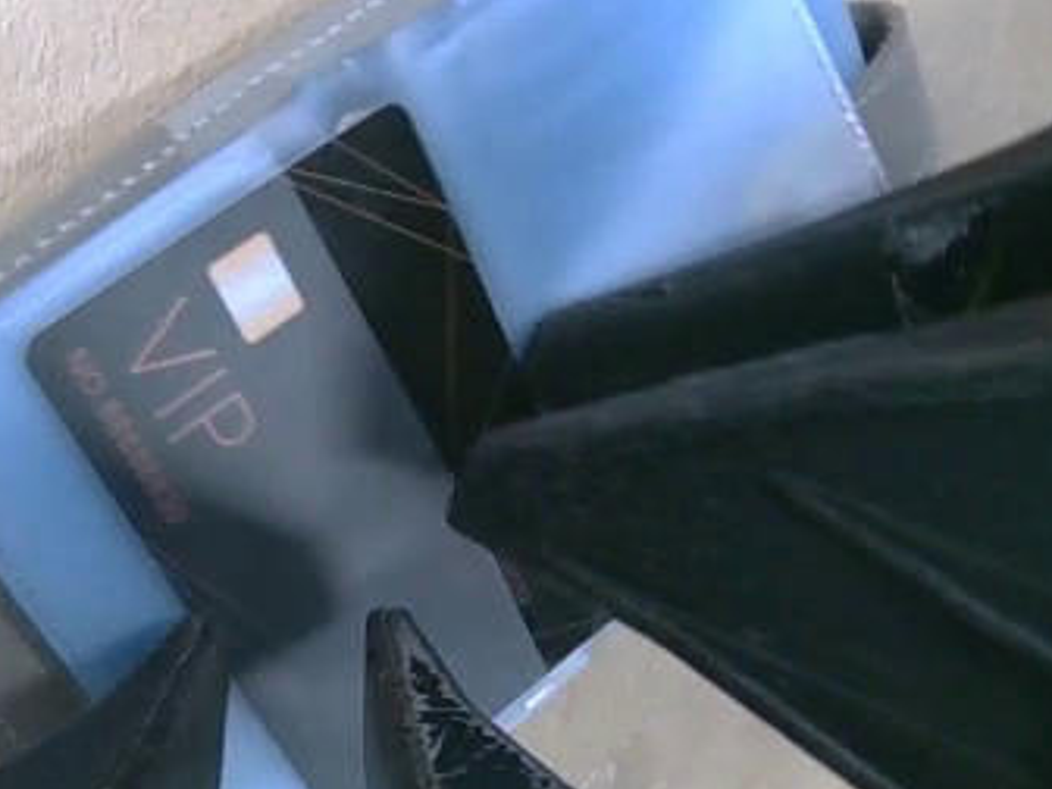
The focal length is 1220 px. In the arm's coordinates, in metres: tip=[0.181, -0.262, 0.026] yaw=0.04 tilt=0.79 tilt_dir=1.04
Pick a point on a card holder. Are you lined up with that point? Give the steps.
Card holder: at (637, 17)
Going straight down, the gripper lands at: (269, 624)
Error right in the image ≈ 0.049 m
Error up in the image ≈ 0.076 m
Image right, in the arm's axes = (cos(yaw), sin(yaw)) = (cos(0.04), sin(0.04)) = (0.999, 0.040)
Image up, in the arm's axes = (-sin(yaw), cos(yaw)) = (-0.040, 0.999)
Move = error right × image right + error up × image up = 0.049 × (0.999, 0.040) + 0.076 × (-0.040, 0.999) = (0.046, 0.078) m
Goal = tip + move = (0.181, -0.262) + (0.046, 0.078) = (0.227, -0.184) m
Length of the move = √(0.046² + 0.078²) = 0.091 m
Lined up (within 0.02 m)? 0.091 ≥ 0.02, so no
